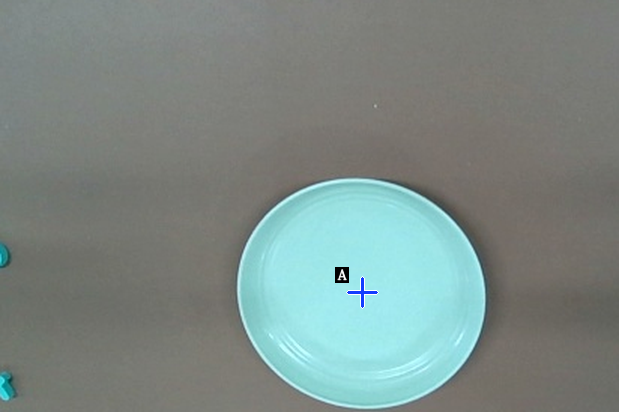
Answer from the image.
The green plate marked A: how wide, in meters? 0.198 metres
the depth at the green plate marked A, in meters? 0.481 metres
